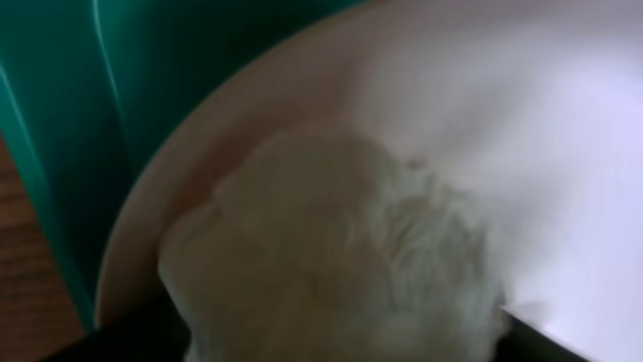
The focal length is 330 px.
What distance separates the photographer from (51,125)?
7.3 cm

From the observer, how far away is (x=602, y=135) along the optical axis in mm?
83

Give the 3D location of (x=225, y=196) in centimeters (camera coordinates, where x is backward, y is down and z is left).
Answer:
(-7.1, 0.3, 2.1)

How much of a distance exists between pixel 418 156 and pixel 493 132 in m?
0.020

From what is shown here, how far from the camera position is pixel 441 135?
0.080 metres

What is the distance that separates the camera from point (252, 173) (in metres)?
0.071

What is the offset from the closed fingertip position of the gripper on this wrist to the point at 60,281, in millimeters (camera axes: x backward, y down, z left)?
(-7, -2, 82)

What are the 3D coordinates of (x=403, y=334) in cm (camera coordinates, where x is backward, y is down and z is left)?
(-6.2, 2.9, -1.5)

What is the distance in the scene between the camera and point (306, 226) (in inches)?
2.67

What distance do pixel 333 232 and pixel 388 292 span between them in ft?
0.052

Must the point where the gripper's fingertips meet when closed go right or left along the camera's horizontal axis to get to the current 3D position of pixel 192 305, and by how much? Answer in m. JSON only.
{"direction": "left", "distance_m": 0.026}

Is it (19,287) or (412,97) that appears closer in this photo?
(412,97)

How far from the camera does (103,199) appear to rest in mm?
85

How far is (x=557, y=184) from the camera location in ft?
0.289

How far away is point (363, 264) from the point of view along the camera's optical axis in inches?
2.56

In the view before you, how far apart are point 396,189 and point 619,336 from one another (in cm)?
10.4

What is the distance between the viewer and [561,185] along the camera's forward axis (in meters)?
0.088

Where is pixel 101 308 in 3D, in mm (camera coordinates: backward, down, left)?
(-73, 29, 50)

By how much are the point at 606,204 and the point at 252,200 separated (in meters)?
0.098

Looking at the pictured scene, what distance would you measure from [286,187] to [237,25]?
0.131ft

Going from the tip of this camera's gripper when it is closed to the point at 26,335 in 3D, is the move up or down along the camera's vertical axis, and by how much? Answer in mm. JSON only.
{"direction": "down", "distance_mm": 18}

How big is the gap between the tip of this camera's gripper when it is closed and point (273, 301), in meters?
0.033

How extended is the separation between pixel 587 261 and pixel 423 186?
2.60 inches

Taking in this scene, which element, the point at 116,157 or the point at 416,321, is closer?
the point at 416,321
